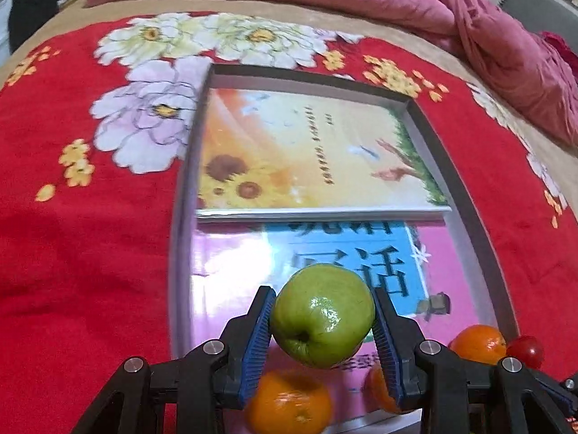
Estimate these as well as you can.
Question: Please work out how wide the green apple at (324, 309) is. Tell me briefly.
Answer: Edge to edge, the green apple at (324, 309) spans 3.4 centimeters.

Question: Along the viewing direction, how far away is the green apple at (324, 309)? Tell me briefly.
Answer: Measured from the camera, the green apple at (324, 309) is 8.8 centimeters away.

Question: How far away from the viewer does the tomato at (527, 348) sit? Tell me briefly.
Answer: The depth of the tomato at (527, 348) is 13.5 centimeters.

